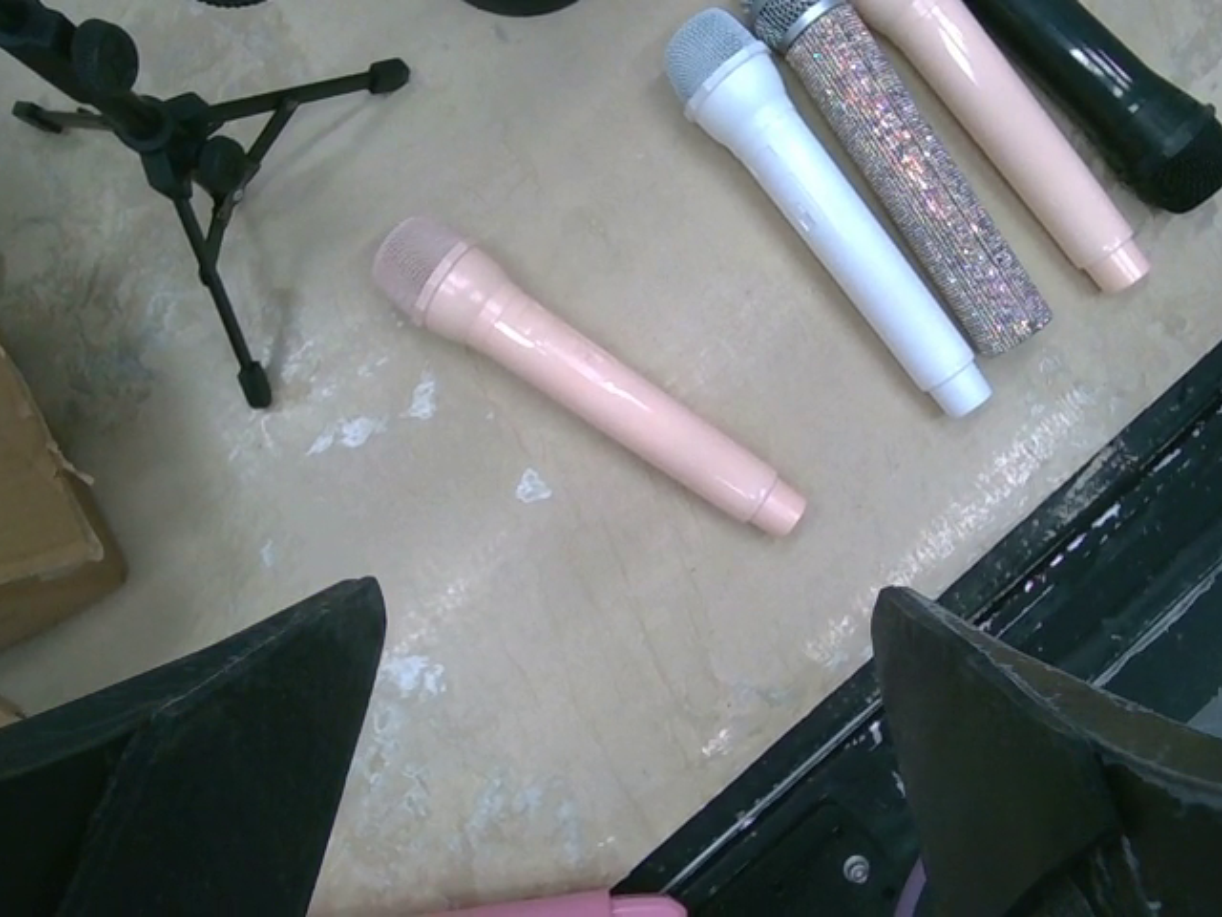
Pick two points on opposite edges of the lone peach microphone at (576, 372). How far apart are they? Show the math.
True size ≈ 23.3 cm
Edge pixels: (382, 242), (799, 521)
Size in pixels = √((799 - 382)² + (521 - 242)²) = 502 px
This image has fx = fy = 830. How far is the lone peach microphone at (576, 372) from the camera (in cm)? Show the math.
Depth = focal length · true size / size in pixels = 830 · 23.3 / 502 = 38.5 cm
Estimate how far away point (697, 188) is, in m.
0.43
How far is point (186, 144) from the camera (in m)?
0.33
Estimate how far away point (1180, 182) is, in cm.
41.1
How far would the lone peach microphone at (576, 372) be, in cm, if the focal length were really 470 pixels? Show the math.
Depth = focal length · true size / size in pixels = 470 · 23.3 / 502 = 21.8 cm
